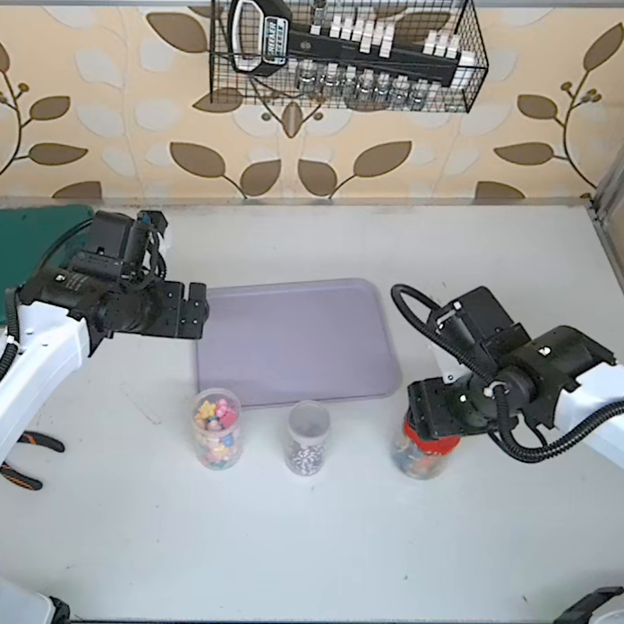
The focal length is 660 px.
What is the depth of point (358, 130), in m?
1.14
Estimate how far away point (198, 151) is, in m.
1.18
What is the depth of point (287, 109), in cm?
110.9
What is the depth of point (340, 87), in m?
0.91
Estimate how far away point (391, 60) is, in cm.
84.2
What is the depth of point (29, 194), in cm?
125.6
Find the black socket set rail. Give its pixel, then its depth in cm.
(338, 58), 87.3 cm
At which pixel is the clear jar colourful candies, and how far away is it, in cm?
(217, 412), 86.6 cm
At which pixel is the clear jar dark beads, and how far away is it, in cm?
(307, 427), 86.5 cm
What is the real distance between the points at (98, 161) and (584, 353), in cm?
88.3
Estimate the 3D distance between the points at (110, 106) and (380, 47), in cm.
48.0
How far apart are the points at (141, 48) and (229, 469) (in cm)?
64.3
